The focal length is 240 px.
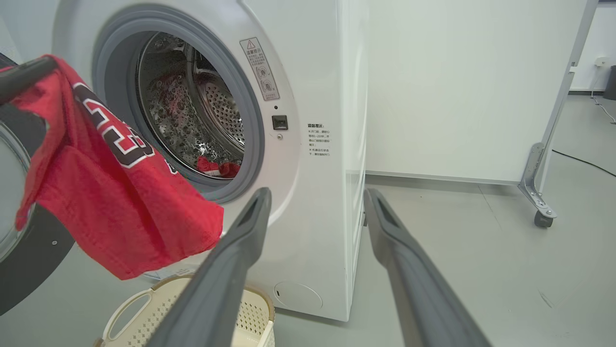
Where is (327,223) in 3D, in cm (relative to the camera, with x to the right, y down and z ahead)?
(3.3, 5.7, 39.3)

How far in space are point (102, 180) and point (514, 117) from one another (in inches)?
40.81

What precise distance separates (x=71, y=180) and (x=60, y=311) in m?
0.684

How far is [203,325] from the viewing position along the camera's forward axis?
0.191ft

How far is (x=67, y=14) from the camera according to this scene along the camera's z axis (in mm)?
339

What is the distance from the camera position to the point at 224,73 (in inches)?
12.60

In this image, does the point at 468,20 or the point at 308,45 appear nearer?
the point at 308,45

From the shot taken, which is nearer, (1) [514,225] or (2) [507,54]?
(2) [507,54]

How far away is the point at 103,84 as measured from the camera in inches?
15.44

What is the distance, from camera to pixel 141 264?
11.36 inches

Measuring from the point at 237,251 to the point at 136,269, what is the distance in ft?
0.957

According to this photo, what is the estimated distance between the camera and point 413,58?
74.2 centimetres

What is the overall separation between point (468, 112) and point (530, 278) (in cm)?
52.4

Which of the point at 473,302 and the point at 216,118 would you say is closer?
the point at 473,302

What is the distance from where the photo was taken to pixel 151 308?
19.04 inches

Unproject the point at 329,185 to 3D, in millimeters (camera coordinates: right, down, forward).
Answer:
(32, -5, 354)

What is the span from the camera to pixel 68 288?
688mm
